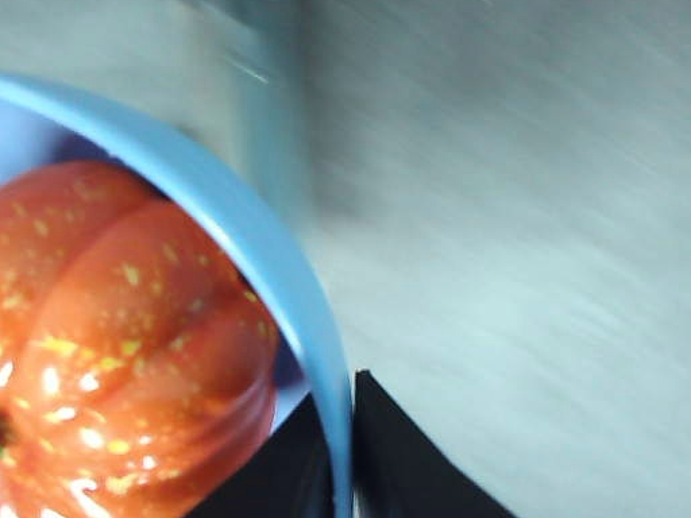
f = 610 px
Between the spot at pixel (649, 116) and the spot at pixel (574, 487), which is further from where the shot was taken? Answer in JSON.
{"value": "spot at pixel (574, 487)"}
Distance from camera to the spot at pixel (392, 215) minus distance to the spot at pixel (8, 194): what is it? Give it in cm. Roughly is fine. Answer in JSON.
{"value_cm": 12}
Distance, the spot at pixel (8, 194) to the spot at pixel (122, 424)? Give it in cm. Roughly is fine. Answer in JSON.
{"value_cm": 5}
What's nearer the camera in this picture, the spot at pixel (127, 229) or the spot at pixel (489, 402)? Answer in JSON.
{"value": "spot at pixel (127, 229)"}
